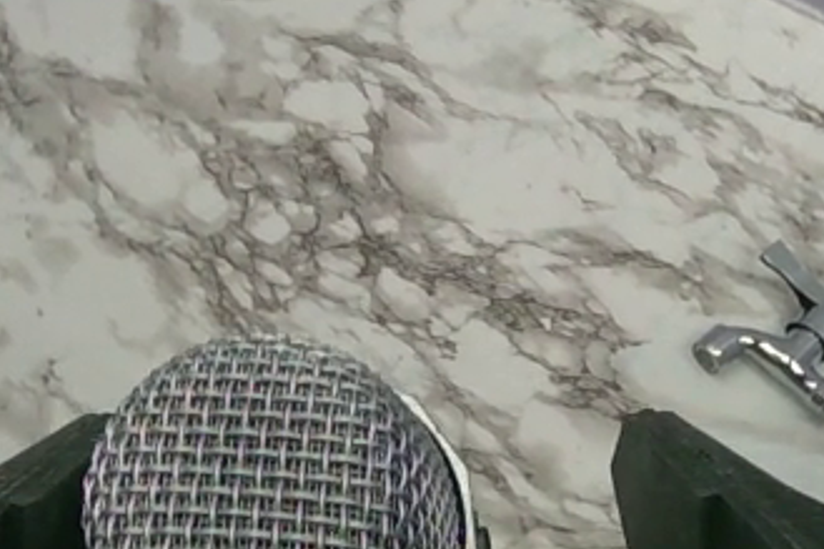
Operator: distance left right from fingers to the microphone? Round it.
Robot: 0.01 meters to the left
